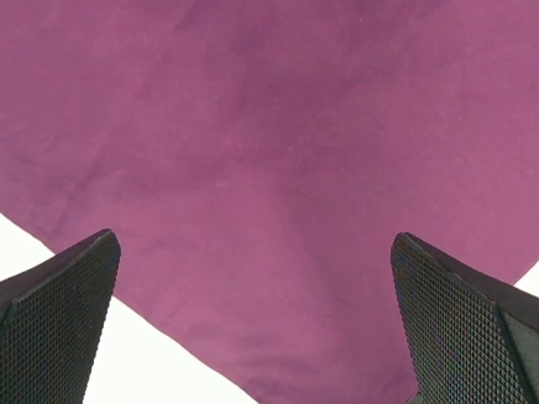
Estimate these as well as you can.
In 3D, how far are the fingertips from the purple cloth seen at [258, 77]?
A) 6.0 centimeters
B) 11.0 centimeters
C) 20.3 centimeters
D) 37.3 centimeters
C
